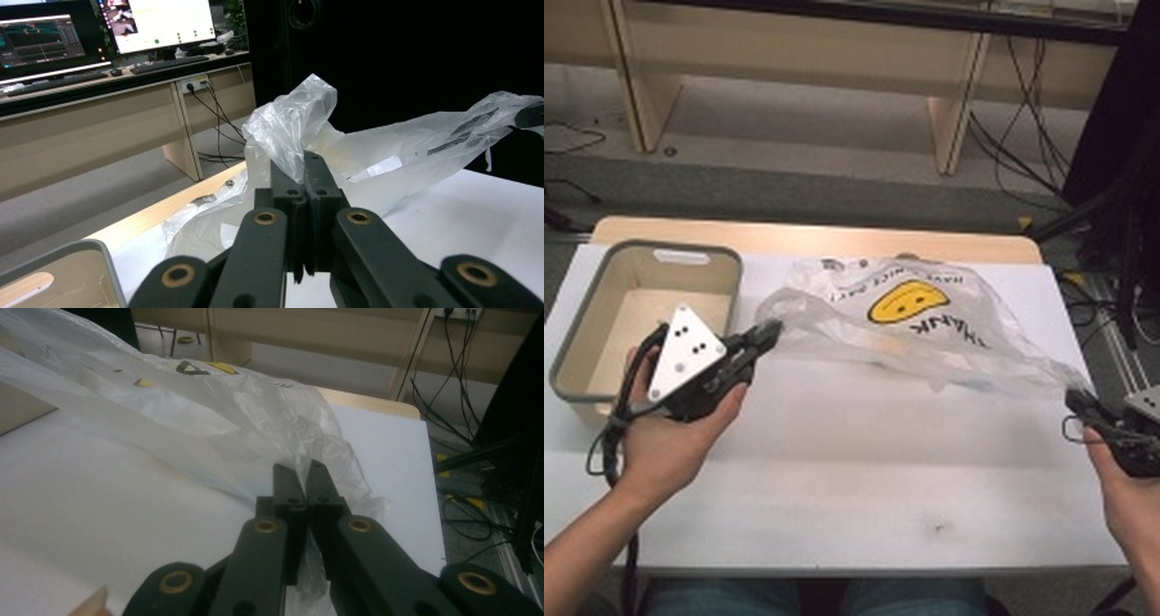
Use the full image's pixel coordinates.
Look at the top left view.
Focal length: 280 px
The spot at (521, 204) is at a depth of 15.7 in.
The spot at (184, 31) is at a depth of 68.2 in.
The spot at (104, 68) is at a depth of 65.9 in.
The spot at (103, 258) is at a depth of 11.4 in.
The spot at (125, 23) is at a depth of 62.5 in.
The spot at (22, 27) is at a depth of 55.5 in.
